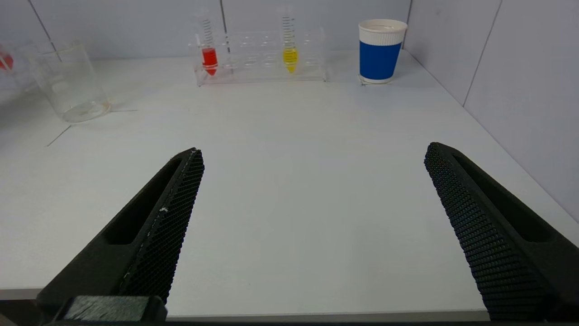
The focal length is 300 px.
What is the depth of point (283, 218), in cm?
28.3
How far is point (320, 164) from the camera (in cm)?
34.6
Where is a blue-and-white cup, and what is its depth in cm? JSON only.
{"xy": [382, 32], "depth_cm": 45.4}
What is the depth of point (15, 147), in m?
0.401
